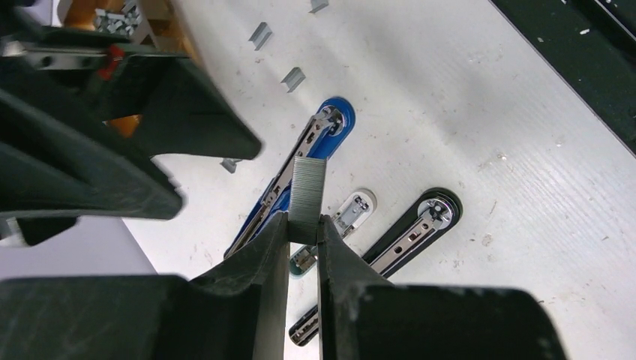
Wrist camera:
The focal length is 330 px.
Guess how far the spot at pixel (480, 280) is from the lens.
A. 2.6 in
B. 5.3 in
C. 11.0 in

C. 11.0 in

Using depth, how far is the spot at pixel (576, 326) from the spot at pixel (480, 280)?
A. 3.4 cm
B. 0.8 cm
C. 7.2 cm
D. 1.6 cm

C. 7.2 cm

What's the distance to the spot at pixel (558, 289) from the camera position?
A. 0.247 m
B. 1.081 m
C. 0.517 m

A. 0.247 m

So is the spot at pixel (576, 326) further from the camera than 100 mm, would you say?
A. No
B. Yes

B. Yes

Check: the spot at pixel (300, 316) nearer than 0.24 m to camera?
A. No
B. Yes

A. No

